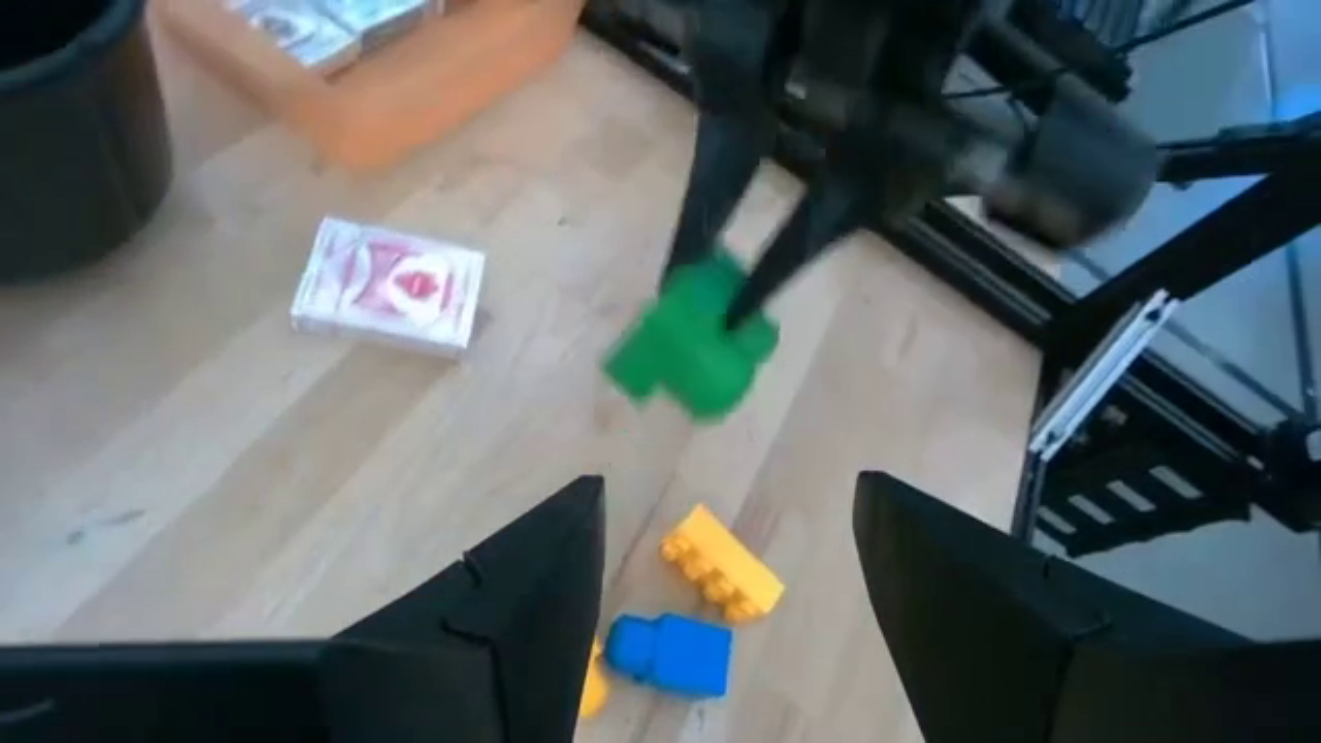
Please state which is smaller in reality, the blue block seen at column 665, row 655 or the picture card. Return JSON. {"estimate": "blue block"}
To put the picture card at the blue block seen at column 665, row 655, which way in the frame must it move? Answer with up or down. Return JSON. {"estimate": "down"}
Which way must the blue block seen at column 665, row 655 move to reach the picture card, left or right? Return JSON. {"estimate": "left"}
Which way must the picture card move to reach the yellow block seen at column 723, row 562, left or right? Return JSON. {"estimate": "right"}
Is the yellow block seen at column 723, row 562 down or up from the picture card as it appears in the image? Return JSON. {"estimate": "down"}
